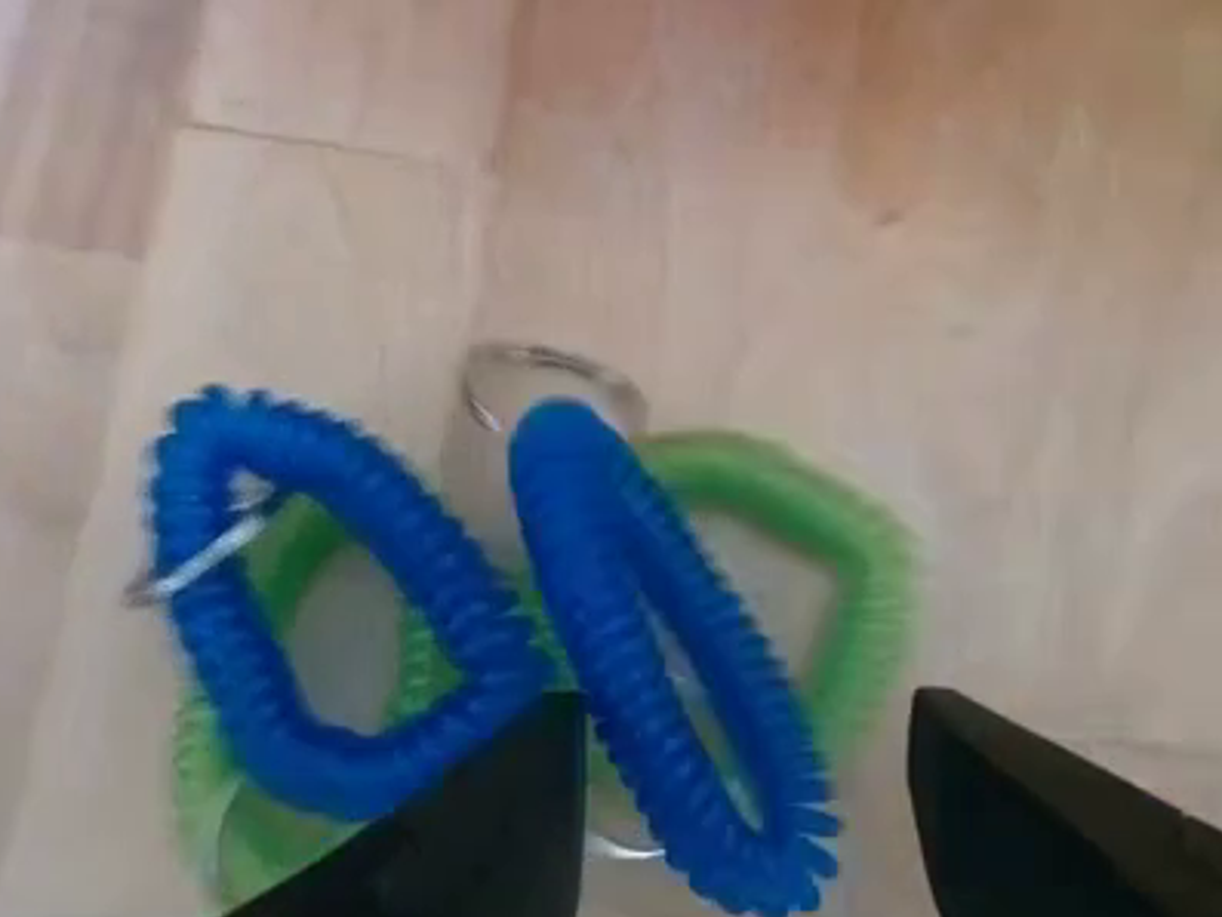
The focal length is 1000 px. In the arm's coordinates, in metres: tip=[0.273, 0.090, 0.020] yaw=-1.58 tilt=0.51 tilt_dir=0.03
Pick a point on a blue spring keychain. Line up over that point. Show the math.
Blue spring keychain: at (657, 666)
Going straight down, the gripper lands at: (742, 731)
Error right in the picture ≈ -0.010 m
Error up in the picture ≈ 0.007 m
Picture right, in the arm's axes = (cos(yaw), sin(yaw)) = (cos(-1.58), sin(-1.58)) = (-0.009, -1.000)
Picture up, in the arm's axes = (-sin(yaw), cos(yaw)) = (1.000, -0.009)
Move = error right · picture right + error up · picture up = -0.010 · (-0.009, -1.000) + 0.007 · (1.000, -0.009) = (0.007, 0.010) m
Goal = tip + move = (0.273, 0.090) + (0.007, 0.010) = (0.280, 0.100) m
Distance to move = √(0.007² + 0.010²) = 0.012 m
Already lined up (within 0.02 m)? 0.012 < 0.02, so yes
